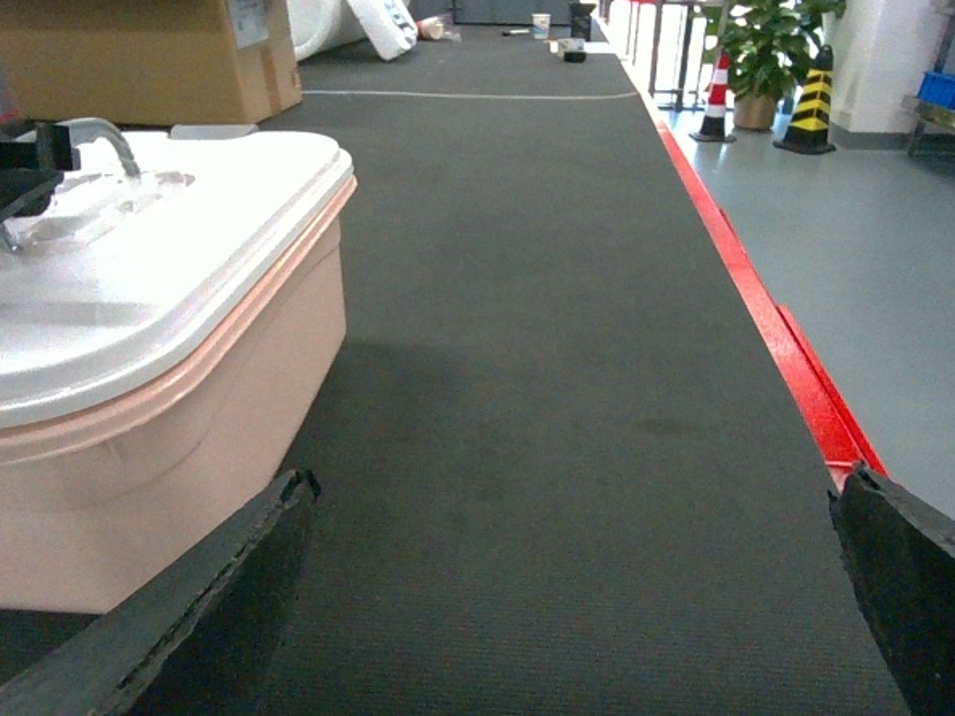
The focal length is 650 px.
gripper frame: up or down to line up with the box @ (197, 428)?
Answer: Down
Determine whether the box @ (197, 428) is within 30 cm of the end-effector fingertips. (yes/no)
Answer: Yes
